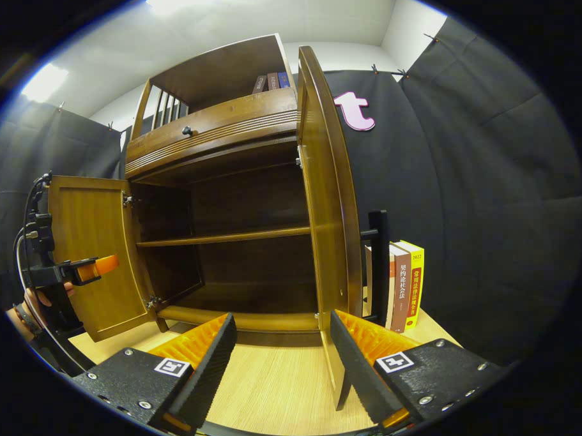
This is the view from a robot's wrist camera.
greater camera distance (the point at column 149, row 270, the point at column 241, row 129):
point at column 149, row 270
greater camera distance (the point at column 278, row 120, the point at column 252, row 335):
point at column 252, row 335
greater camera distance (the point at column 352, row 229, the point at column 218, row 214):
point at column 218, row 214
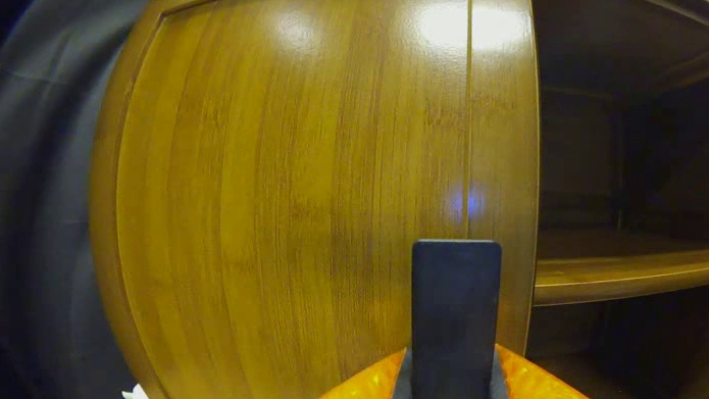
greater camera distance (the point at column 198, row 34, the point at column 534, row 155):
point at column 198, row 34
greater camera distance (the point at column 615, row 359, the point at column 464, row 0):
point at column 615, row 359
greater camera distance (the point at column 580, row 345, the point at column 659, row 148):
point at column 580, row 345
